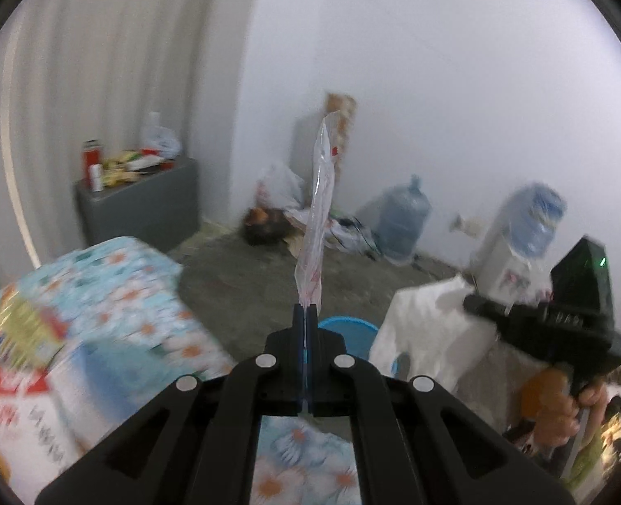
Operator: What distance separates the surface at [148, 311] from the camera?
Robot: 29 centimeters.
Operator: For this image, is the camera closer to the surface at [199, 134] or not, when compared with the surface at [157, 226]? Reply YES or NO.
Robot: NO
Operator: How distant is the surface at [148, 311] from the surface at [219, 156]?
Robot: Close to 105 centimeters.
